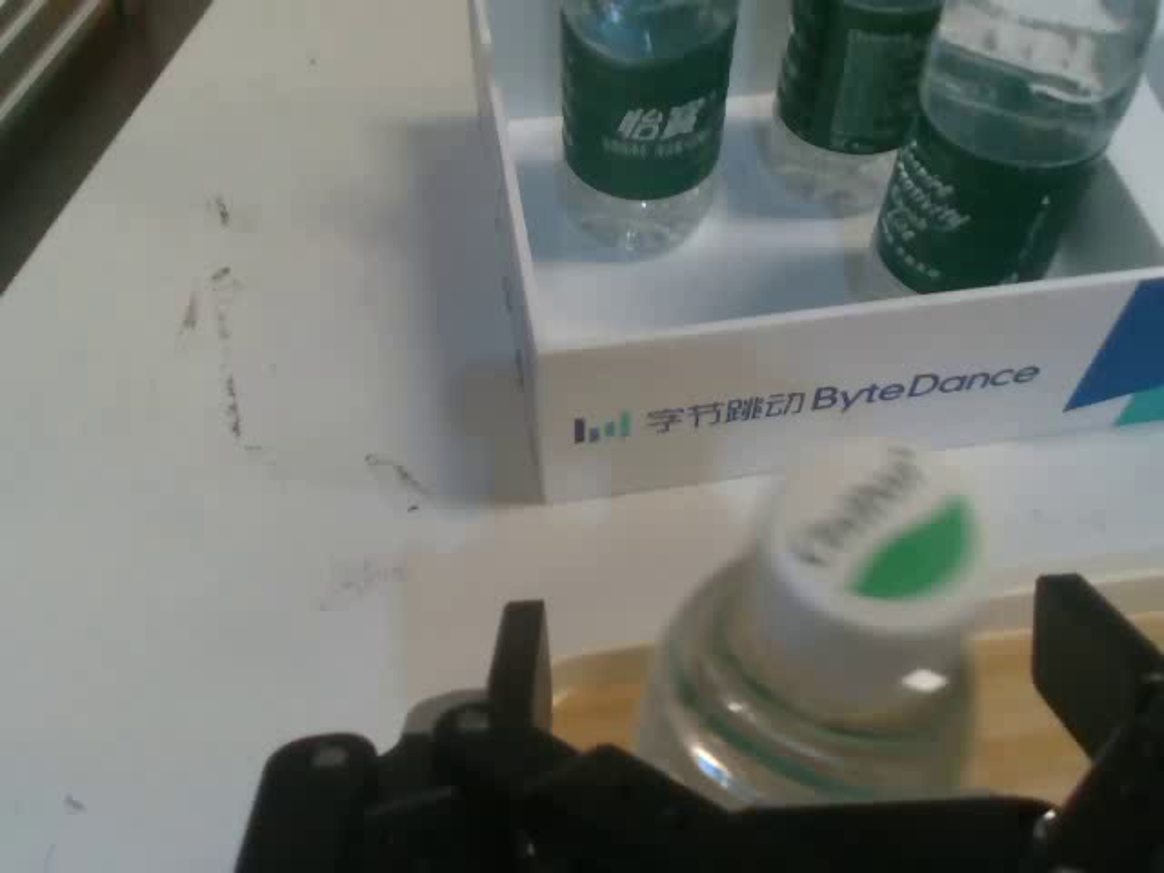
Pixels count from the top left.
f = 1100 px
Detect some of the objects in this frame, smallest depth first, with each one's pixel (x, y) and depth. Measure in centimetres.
white cardboard box: [737, 350], 31.6 cm
light wooden tray: [1021, 748], 32.0 cm

